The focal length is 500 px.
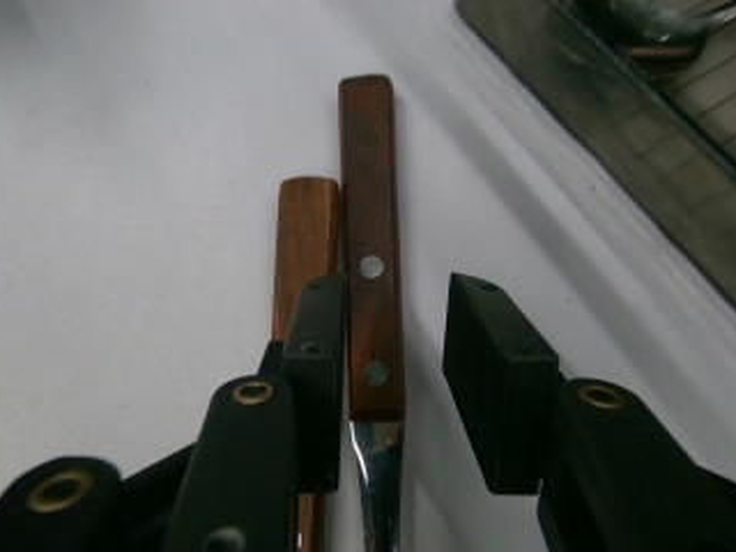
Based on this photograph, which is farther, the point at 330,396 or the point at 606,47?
the point at 606,47

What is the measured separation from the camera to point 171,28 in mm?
172

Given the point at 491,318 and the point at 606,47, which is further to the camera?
the point at 606,47

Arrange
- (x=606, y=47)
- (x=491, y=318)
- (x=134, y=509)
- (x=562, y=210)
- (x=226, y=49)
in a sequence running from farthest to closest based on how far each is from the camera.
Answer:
(x=226, y=49), (x=562, y=210), (x=606, y=47), (x=491, y=318), (x=134, y=509)

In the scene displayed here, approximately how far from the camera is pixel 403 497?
0.116m

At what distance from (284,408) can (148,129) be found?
127 millimetres

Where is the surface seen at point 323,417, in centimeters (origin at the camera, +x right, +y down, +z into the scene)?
(-0.7, 2.0, 7.2)

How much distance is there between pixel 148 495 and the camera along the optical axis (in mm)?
60

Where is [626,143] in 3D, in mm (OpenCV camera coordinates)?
(66, -34, 130)

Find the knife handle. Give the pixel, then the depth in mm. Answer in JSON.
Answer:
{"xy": [307, 224], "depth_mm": 130}

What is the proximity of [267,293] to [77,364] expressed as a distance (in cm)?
5.5

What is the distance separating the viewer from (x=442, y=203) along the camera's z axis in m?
0.143

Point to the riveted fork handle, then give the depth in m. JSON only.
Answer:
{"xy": [369, 208], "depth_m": 0.132}

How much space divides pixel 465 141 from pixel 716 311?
0.260 ft

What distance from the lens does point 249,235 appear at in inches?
5.60

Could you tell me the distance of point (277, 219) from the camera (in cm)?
14.4

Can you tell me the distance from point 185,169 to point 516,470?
0.126m

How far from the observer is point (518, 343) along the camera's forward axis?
0.075 metres

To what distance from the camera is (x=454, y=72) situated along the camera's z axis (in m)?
0.159
